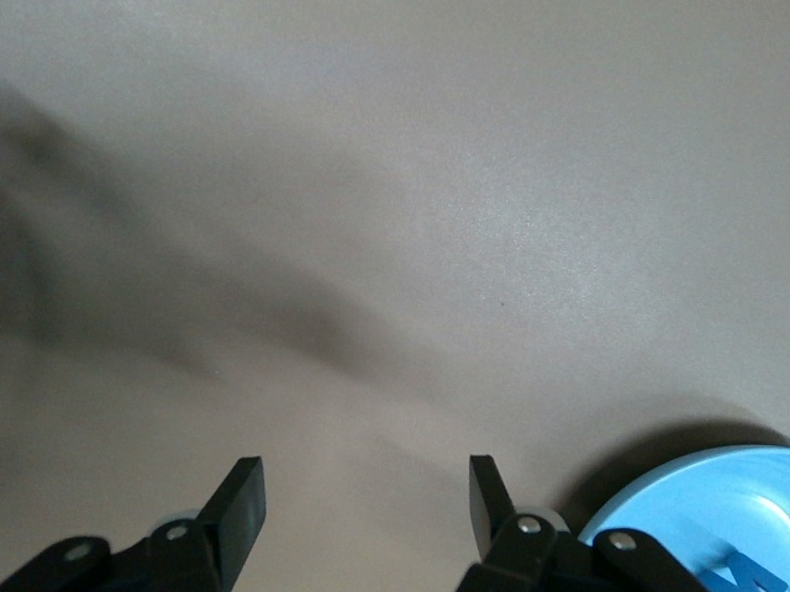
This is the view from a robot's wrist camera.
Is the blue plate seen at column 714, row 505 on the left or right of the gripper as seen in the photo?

Right.

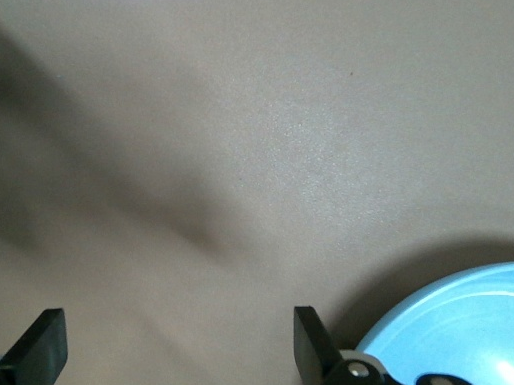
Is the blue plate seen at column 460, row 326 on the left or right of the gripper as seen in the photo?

Right.

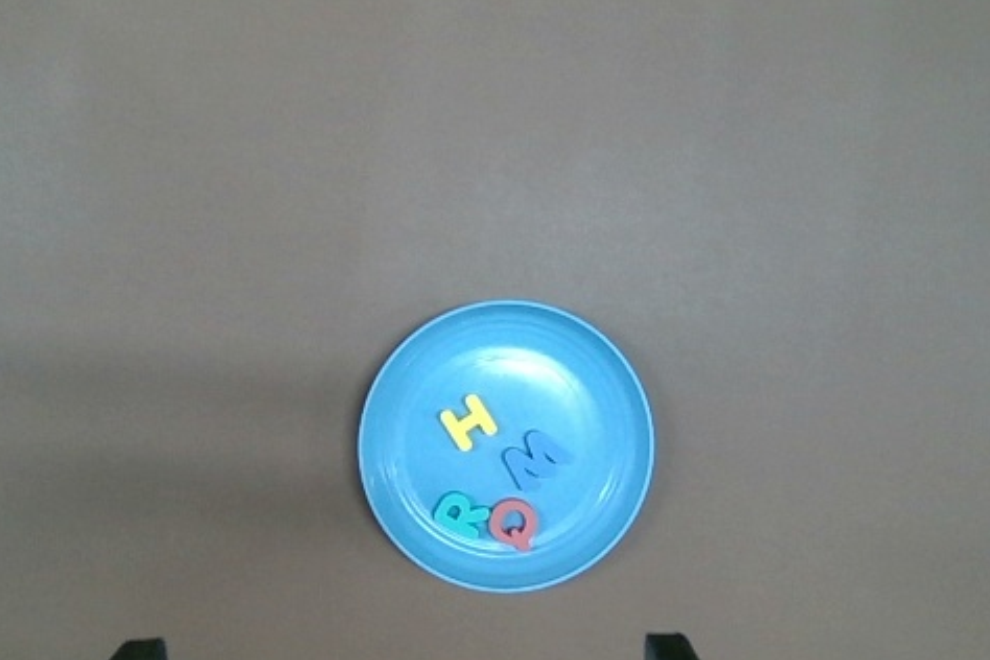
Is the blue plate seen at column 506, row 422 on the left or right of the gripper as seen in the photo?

Right.

